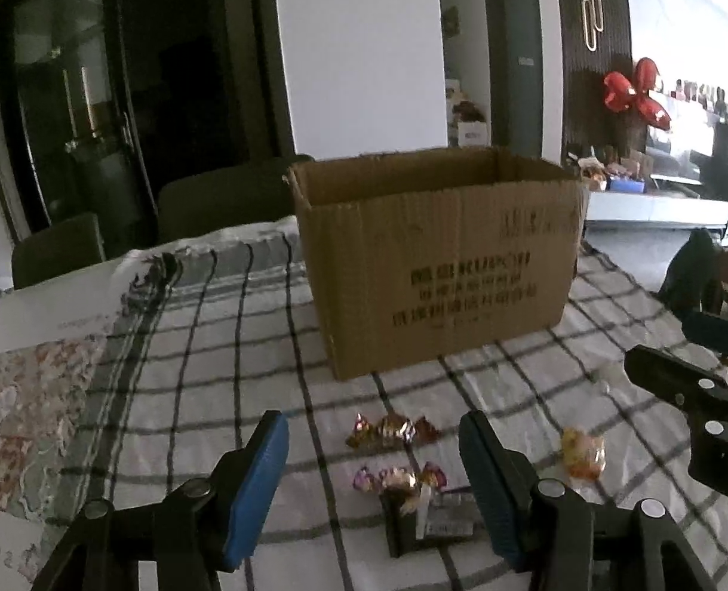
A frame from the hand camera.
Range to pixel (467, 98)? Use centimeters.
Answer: 342.3
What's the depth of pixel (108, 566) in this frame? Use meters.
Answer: 0.046
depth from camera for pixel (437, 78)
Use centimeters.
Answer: 123.0
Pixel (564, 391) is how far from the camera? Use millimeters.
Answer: 262
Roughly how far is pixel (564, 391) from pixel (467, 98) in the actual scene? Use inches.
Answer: 155.9
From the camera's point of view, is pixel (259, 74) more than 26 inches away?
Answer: Yep.
